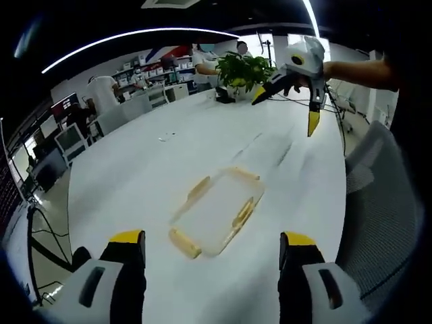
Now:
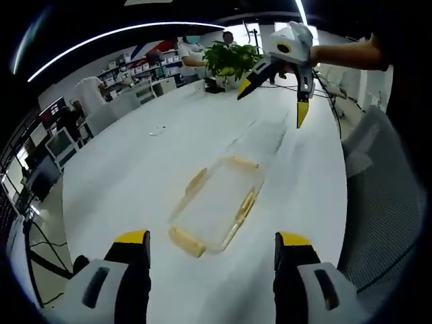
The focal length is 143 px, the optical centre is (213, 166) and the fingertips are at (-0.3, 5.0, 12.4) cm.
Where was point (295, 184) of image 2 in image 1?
[295, 195]
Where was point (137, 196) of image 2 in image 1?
[141, 197]
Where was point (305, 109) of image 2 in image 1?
[316, 119]
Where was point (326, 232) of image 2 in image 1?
[323, 243]
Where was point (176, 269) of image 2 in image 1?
[172, 269]
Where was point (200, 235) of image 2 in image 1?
[199, 238]
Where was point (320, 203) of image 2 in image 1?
[318, 216]
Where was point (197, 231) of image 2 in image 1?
[196, 234]
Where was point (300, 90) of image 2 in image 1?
[312, 100]
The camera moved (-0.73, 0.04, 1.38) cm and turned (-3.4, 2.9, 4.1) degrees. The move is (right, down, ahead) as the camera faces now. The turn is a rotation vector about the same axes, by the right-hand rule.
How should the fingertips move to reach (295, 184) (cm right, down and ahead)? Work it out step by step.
In image 1: (295, 195)
Lens distortion: too large to triangulate
Depth ~ 23.8 cm
Right of the camera ~ 15.4 cm
Down from the camera ~ 3.3 cm
Offset = (right, down, depth) - fingertips = (15.4, 3.3, 23.8) - (-0.3, 5.0, 12.4) = (15.7, -1.7, 11.4) cm
If I closed now, would that point be between the fingertips? no
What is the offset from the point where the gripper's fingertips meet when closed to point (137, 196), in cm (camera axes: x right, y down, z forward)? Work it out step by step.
In image 1: (141, 197)
Lens distortion: too large to triangulate
Depth ~ 27.4 cm
Right of the camera ~ -16.5 cm
Down from the camera ~ 6.3 cm
Offset = (right, down, depth) - fingertips = (-16.5, 6.3, 27.4) - (-0.3, 5.0, 12.4) = (-16.2, 1.3, 15.0) cm
If I closed now, would that point be between the fingertips? no
